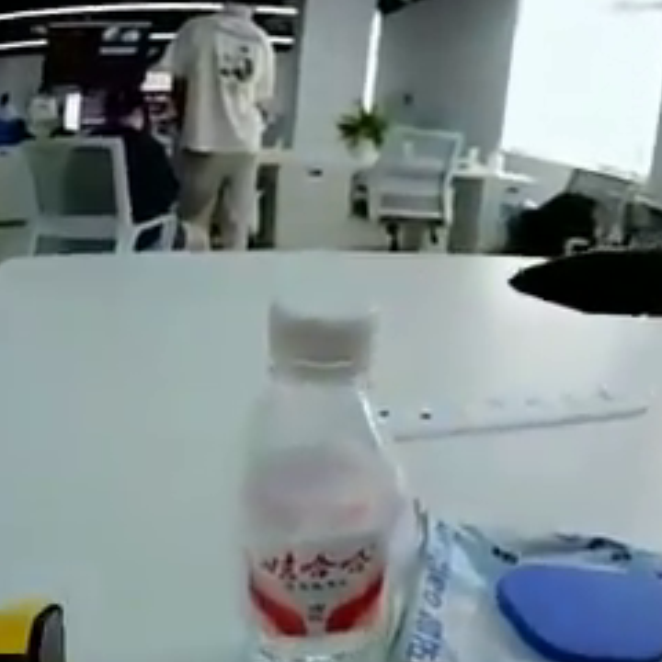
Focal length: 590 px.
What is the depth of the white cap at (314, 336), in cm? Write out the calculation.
Physical span ≈ 2.9 cm
Endpoints: (270, 333), (372, 340)
Apparent span = √((372 − 270)² + (340 − 333)²) = 102 px
Distance from the camera = focal length × physical span / apparent span = 590 × 2.9 / 102 = 16.8 cm
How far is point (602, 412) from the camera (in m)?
0.528
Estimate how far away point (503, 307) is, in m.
0.799
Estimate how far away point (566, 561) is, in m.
0.319
